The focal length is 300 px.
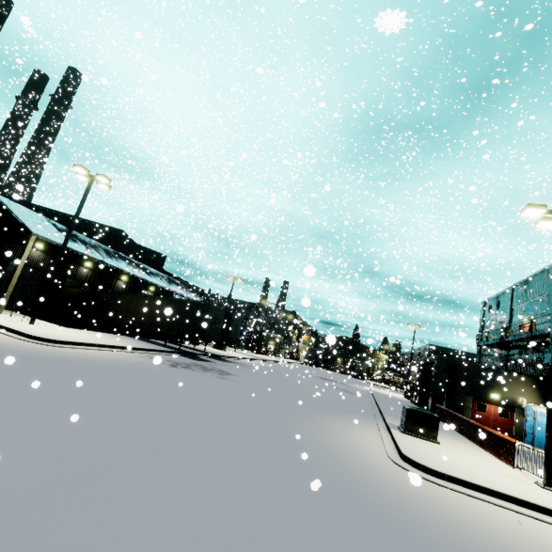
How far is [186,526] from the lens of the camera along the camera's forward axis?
3813mm

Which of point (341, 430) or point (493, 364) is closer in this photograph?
point (341, 430)

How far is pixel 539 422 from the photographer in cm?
2171

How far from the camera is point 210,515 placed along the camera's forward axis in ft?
13.6

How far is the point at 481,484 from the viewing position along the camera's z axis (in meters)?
8.13

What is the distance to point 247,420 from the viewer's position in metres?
9.63

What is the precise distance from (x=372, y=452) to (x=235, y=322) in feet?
68.3

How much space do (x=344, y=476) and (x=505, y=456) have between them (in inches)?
387

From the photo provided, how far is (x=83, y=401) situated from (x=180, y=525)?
5.20 meters

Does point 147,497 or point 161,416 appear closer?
point 147,497

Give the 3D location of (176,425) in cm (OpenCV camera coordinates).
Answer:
(-250, 376, 748)

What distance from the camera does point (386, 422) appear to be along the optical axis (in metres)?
15.2

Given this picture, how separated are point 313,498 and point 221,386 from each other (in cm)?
972

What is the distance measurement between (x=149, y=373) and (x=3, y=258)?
19.6 meters

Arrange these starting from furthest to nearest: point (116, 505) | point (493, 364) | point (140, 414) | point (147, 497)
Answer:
point (493, 364)
point (140, 414)
point (147, 497)
point (116, 505)

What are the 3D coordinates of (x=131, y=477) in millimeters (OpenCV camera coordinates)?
(-2251, 3130, 4622)

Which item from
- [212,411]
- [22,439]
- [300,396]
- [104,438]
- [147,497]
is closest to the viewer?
[147,497]

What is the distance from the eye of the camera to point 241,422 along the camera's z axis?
30.2 ft

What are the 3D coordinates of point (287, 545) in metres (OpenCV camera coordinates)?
(0.15, 3.57, 3.93)

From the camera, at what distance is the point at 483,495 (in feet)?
26.2

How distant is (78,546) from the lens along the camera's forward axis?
3.08m

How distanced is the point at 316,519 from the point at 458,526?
10.8ft

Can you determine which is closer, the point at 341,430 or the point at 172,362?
the point at 341,430
